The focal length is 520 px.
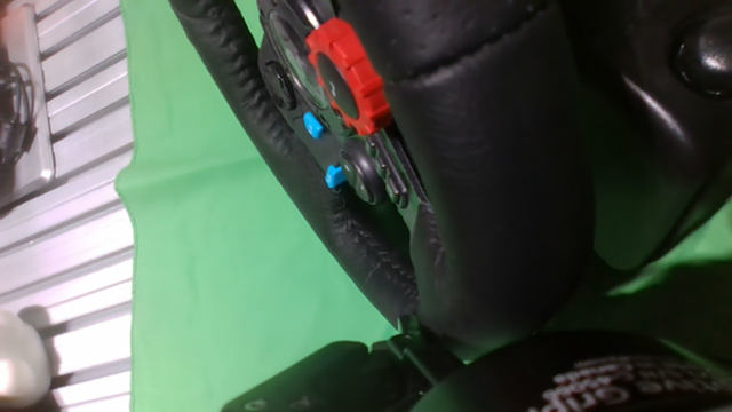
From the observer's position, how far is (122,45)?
476 mm

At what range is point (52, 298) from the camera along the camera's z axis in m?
0.479

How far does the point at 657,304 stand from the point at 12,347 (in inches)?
19.49

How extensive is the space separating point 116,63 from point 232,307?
0.260 metres

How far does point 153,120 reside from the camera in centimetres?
44.7

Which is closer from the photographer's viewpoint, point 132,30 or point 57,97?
point 132,30

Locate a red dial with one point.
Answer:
[343, 74]

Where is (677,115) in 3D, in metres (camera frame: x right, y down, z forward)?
(0.067, -0.021, 0.115)

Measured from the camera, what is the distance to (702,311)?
0.269 metres

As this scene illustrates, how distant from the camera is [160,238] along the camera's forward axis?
0.428 m

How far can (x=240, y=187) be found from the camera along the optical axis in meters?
0.399

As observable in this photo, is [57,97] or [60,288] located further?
[57,97]

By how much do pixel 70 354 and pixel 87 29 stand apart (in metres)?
0.305

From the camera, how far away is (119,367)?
1.428 ft

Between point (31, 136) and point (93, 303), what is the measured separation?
183mm

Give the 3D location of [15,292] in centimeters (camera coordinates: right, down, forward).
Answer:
(-34.6, 8.1, 50.0)

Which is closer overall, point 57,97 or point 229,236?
point 229,236

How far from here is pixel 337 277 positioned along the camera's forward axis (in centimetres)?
35.7
